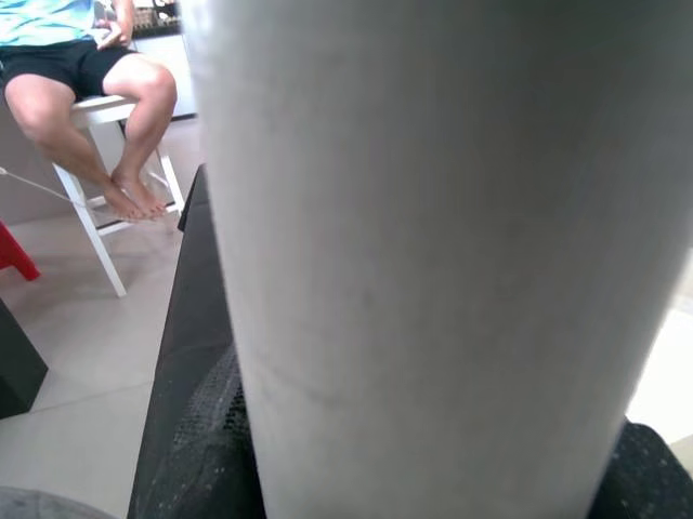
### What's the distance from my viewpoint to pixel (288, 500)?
6.2 cm

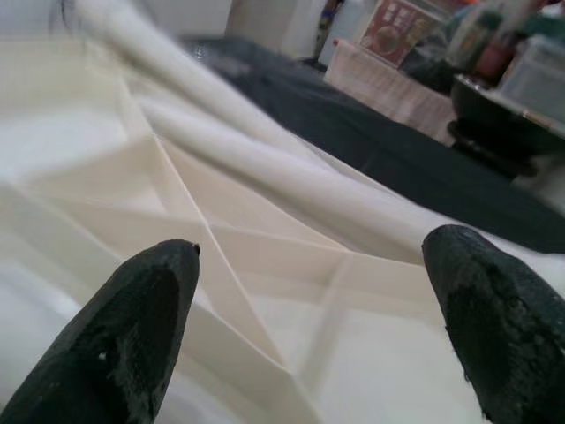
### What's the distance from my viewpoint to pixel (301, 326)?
17.8 cm

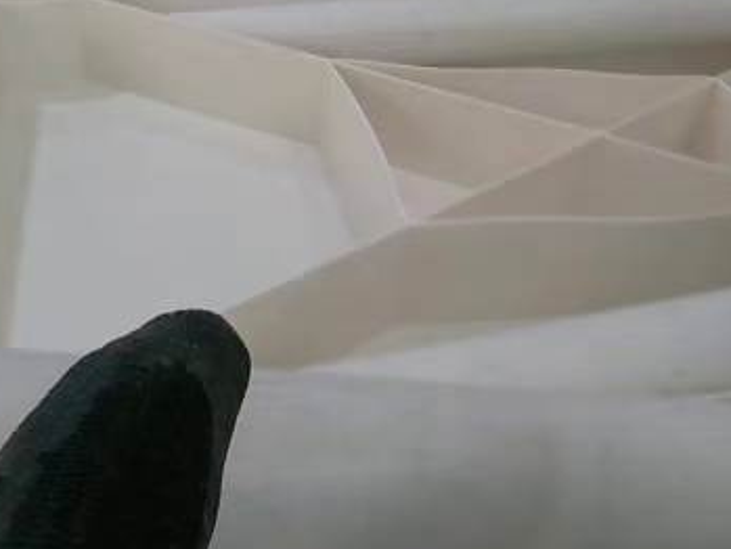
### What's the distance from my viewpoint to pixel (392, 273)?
19.7 cm

